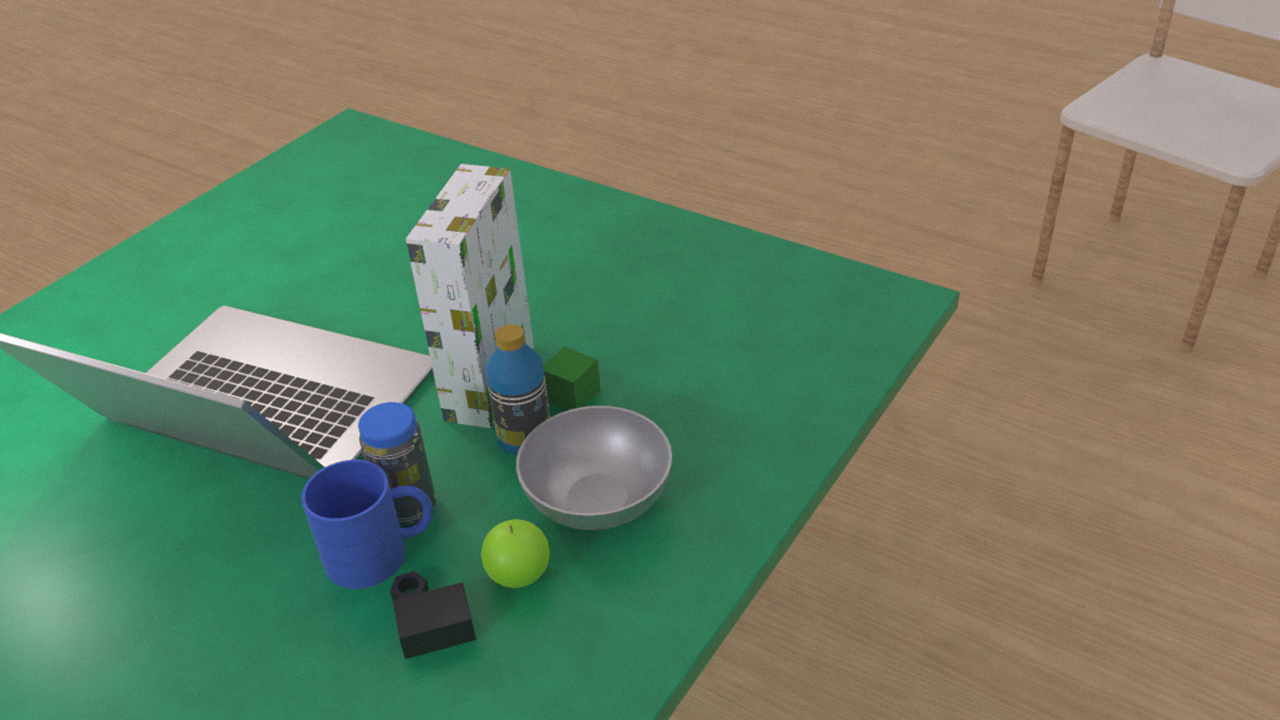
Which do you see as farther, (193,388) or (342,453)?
(342,453)

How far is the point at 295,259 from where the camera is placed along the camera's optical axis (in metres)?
1.631

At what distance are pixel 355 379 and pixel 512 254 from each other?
9.99 inches

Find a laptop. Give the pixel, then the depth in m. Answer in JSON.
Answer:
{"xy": [254, 369], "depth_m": 1.425}

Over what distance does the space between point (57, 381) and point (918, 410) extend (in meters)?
1.748

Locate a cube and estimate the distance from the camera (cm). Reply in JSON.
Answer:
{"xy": [571, 379], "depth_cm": 132.6}

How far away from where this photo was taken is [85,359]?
1.156 m

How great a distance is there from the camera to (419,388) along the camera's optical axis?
139.7 cm

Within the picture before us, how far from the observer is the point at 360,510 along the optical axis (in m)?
1.208

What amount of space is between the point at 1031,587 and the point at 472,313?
134.2 centimetres

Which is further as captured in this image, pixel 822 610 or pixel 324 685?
pixel 822 610

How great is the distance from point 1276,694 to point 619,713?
1416 millimetres

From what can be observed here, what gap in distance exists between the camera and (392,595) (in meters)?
1.140

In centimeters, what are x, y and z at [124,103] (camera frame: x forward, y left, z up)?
(383.3, 170.6, 84.9)

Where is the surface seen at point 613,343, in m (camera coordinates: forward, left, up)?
(1.451, 0.033, 0.021)

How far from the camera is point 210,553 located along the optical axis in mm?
1210

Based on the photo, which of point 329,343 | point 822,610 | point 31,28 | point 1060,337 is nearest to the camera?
point 329,343

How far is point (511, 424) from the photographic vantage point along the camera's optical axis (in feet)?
4.177

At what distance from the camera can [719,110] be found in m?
3.605
